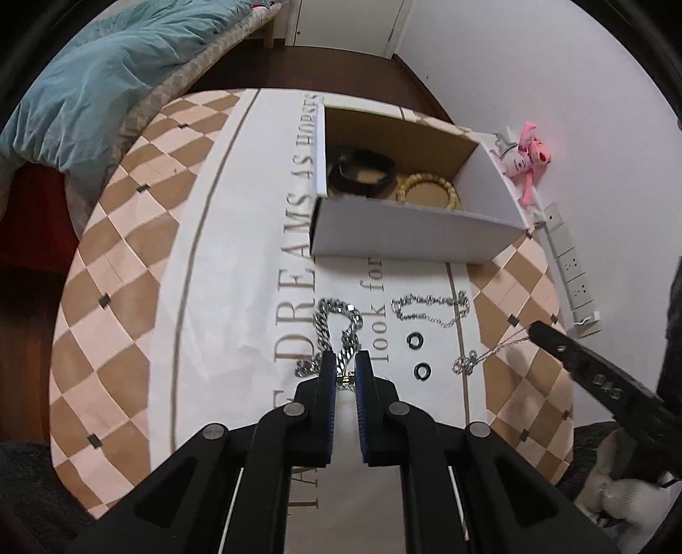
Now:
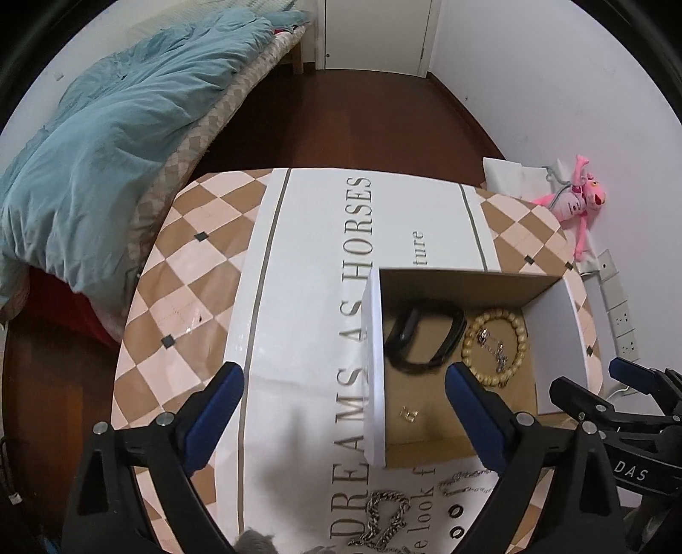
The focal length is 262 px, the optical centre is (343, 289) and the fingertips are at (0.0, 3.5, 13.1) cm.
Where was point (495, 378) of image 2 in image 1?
[429, 207]
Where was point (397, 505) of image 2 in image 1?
[347, 319]
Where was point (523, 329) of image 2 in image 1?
[454, 190]
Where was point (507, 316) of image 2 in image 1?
[437, 180]
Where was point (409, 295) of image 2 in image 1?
[348, 143]
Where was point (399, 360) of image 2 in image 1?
[339, 181]
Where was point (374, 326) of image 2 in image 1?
[318, 138]
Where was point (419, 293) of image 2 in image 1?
[357, 144]
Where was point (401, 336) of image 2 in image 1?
[341, 158]
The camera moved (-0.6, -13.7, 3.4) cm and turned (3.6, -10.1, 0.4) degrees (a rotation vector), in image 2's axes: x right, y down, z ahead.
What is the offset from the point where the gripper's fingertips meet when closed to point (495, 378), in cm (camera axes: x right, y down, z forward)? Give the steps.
Same point in image 1: (429, 207)
Lens distortion: too large to triangulate
Estimated depth ≈ 19.3 cm
Right of the camera ≈ 13.4 cm
Down from the camera ≈ 7.8 cm
From the fingertips = (right, down, depth) − fingertips = (13.4, 7.8, 19.3) − (0.0, 3.5, 13.1) = (13.4, 4.3, 6.2) cm
Is that point where the fingertips would close? no
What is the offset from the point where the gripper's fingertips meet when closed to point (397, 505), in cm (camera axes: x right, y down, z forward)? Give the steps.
Same point in image 1: (347, 319)
Lens distortion: too large to triangulate
Estimated depth ≈ 15.2 cm
Right of the camera ≈ 4.3 cm
Down from the camera ≈ 17.2 cm
From the fingertips = (right, down, depth) − fingertips = (4.3, 17.2, 15.2) − (0.0, 3.5, 13.1) = (4.3, 13.7, 2.1) cm
Is that point where the fingertips would close? no
